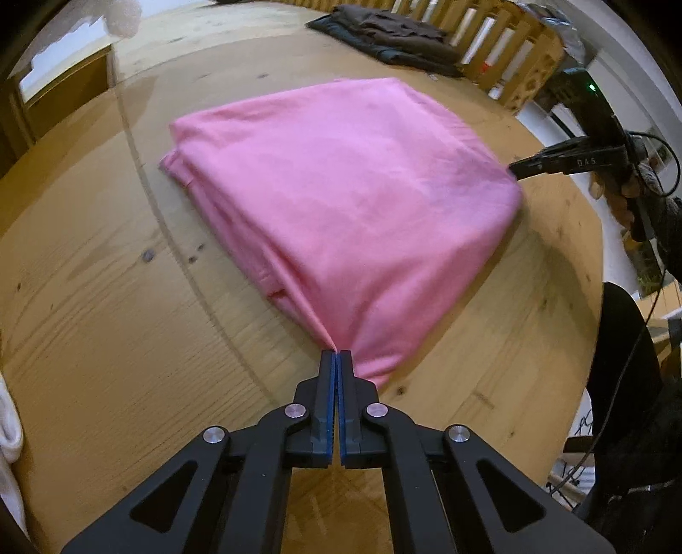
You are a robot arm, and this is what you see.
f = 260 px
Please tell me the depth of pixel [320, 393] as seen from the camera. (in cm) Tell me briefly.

Depth: 8.2 centimetres.

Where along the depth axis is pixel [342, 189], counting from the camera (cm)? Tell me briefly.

17.0 centimetres or so.

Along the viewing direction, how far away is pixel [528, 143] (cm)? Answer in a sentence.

It's roughly 35.1 centimetres from the lens.

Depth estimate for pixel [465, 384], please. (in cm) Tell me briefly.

15.7 centimetres.

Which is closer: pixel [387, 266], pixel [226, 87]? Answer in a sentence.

Pixel [387, 266] is the nearer one.

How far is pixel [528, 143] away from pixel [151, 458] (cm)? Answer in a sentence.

It's about 66.4 centimetres.

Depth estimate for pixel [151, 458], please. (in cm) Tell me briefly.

Roughly 9.9 centimetres.

